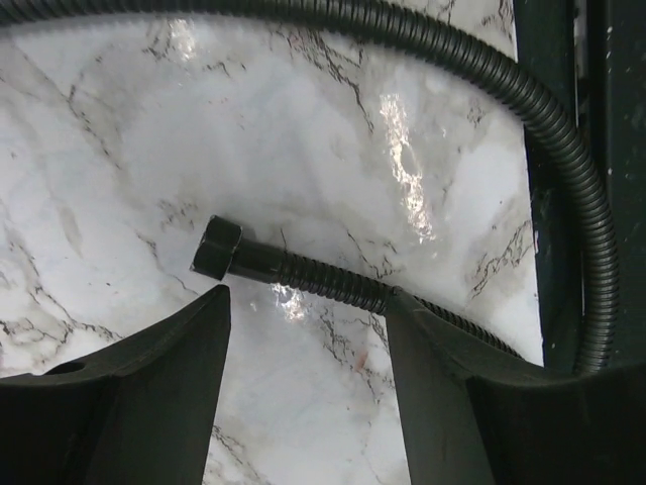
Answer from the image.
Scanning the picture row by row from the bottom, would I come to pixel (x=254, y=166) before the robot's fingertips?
no

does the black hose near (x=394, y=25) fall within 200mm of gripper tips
yes

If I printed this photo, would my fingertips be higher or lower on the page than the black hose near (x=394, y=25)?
lower

